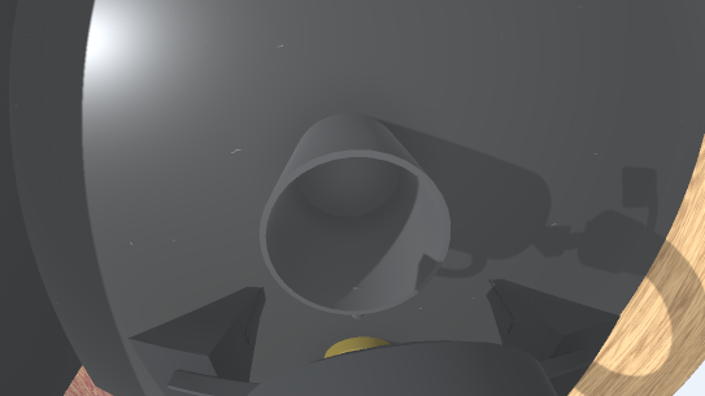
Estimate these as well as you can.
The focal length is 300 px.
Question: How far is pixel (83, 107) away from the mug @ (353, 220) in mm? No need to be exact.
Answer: 285 millimeters

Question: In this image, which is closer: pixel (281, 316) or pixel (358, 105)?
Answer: pixel (358, 105)

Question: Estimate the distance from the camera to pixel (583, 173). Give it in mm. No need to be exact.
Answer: 253 millimeters

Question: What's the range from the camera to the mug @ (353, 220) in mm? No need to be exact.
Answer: 248 millimeters

